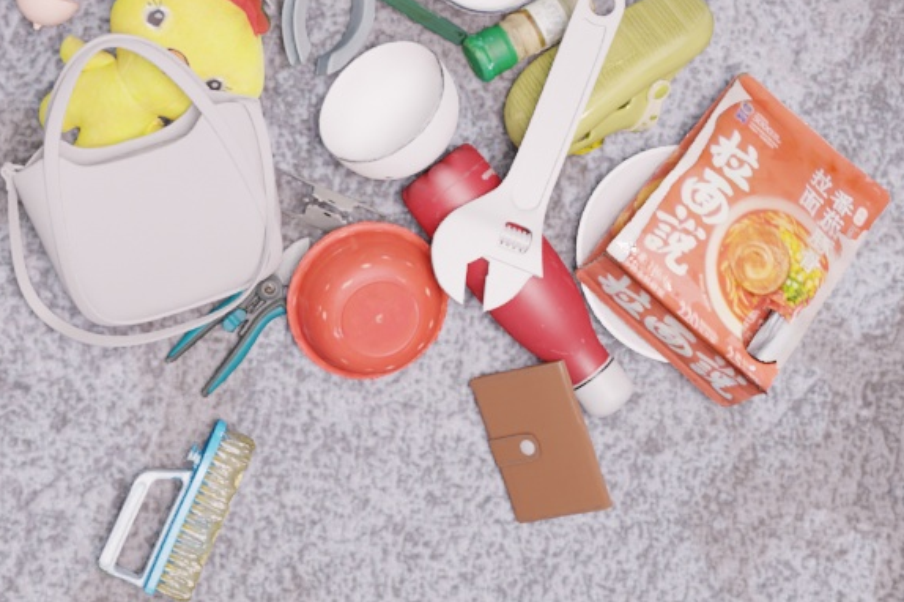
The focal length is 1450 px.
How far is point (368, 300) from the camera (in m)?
1.099
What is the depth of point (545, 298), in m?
1.105
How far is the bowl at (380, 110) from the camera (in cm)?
114.4
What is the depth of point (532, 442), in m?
1.119
